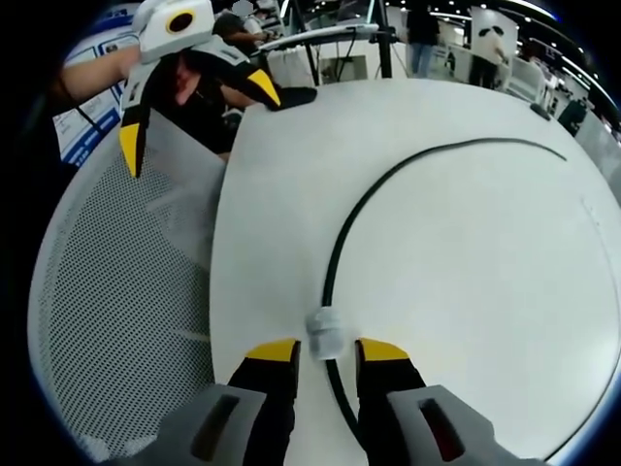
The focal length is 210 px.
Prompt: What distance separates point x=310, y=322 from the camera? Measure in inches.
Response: 5.3 inches.

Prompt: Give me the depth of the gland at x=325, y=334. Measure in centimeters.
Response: 11.4 centimeters.

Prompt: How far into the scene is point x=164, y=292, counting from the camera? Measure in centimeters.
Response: 15.1 centimeters.

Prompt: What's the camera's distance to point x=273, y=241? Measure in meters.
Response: 0.174 meters.

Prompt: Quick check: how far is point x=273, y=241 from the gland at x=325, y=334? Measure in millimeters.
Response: 93 millimeters.

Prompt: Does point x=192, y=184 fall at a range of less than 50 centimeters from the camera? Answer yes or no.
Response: Yes.

